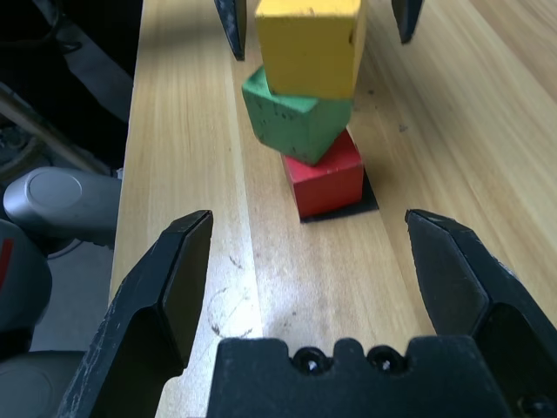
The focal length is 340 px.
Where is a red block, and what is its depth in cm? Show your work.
Location: (325, 175)
Endpoints: (291, 185), (362, 162)
Size in the image = √((362 - 291)² + (185 - 162)²) = 75 px
True size ≈ 3.8 cm
Depth = focal length · true size / size in the image = 340 · 3.8 / 75 = 17.2 cm
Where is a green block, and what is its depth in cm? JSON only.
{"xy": [296, 117], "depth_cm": 14.7}
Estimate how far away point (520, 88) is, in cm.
22.4
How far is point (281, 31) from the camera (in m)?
0.121
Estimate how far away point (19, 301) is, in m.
0.339
